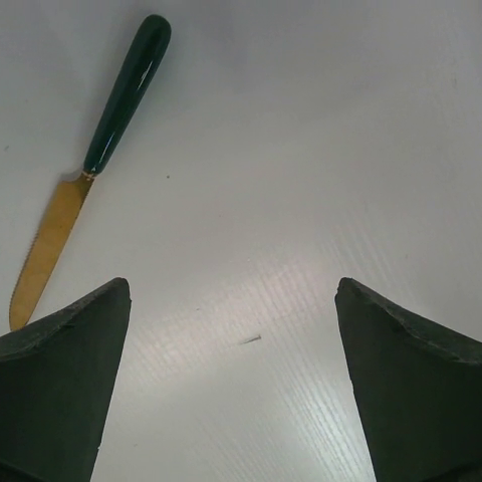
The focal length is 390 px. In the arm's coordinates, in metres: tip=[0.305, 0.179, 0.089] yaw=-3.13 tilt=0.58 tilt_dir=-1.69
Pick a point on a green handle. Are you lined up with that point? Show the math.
Green handle: pixel (150, 42)
Going straight down, the gripper lands at: (220, 226)
Error right in the image ≈ -0.033 m
Error up in the image ≈ 0.094 m
Image right, in the arm's axes = (cos(yaw), sin(yaw)) = (cos(-3.13), sin(-3.13)) = (-1.000, -0.012)
Image up, in the arm's axes = (-sin(yaw), cos(yaw)) = (0.012, -1.000)
Move = error right * image right + error up * image up = -0.033 * (-1.000, -0.012) + 0.094 * (0.012, -1.000) = (0.034, -0.094) m
Target = tip + move = (0.305, 0.179) + (0.034, -0.094) = (0.339, 0.085) m
Length of the move = sqrt(0.034^2 + (-0.094)^2) = 0.100 m
Lined up (within 0.02 m)? 0.100 >= 0.02, so no
